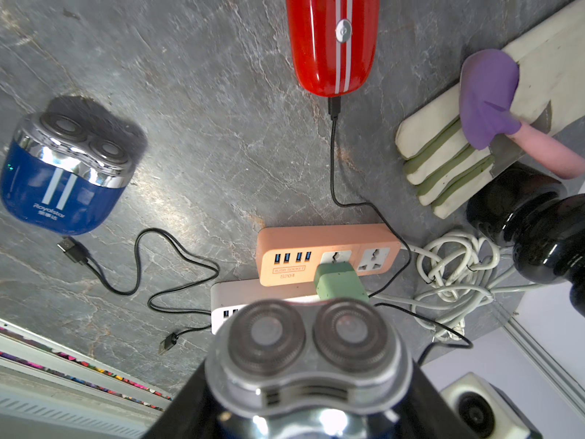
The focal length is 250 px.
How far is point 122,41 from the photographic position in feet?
0.477

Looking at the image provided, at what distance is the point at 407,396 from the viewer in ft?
0.227

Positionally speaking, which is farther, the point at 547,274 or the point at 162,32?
the point at 547,274

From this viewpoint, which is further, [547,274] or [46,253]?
[547,274]

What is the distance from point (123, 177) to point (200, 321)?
0.662 ft

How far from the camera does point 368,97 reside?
200 mm

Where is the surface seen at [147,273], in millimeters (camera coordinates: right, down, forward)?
(-141, 50, 246)

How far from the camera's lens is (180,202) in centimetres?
21.2

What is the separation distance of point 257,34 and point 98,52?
0.094 m

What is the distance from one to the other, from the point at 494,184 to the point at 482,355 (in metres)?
0.608

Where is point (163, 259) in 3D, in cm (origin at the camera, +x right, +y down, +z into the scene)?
(-12.3, 3.6, 24.1)

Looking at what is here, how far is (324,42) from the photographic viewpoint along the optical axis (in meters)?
0.143

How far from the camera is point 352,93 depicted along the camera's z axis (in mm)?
195

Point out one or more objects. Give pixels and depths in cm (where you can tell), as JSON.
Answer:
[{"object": "orange power strip", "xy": [325, 253], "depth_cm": 25.0}, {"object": "green plug", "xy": [339, 282], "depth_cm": 24.1}, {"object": "black lead", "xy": [333, 159]}, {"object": "red shaver", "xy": [333, 45], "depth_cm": 14.4}]

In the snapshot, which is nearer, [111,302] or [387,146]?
[387,146]

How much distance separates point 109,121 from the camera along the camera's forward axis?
16.7 cm

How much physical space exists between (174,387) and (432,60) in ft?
0.838

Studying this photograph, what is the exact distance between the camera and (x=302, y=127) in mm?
201
